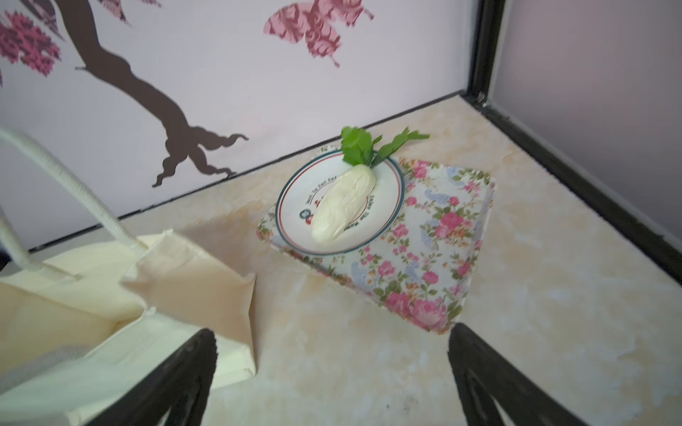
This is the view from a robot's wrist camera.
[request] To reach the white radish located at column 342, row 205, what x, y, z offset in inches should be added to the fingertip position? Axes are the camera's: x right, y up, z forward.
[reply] (0.5, 2.0, 8.7)
